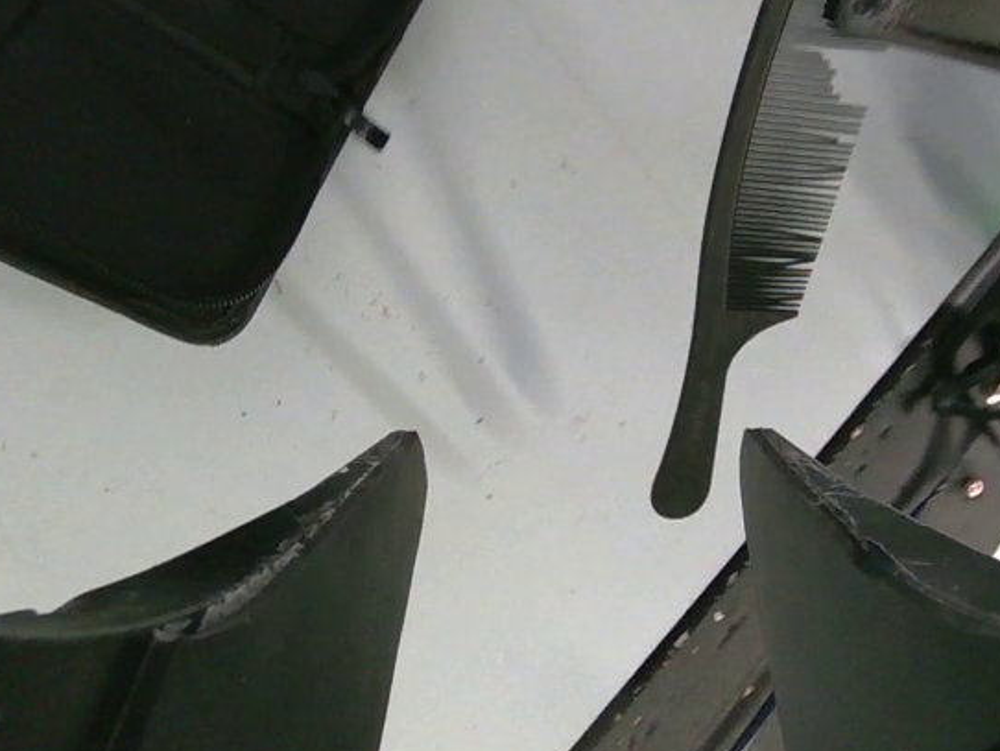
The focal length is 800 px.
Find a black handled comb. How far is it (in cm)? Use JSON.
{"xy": [792, 128], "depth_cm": 20.8}
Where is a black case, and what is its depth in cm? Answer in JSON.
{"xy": [91, 71], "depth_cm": 25.0}
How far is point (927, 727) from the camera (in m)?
0.07
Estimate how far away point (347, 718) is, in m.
0.10
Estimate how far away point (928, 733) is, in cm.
6.6
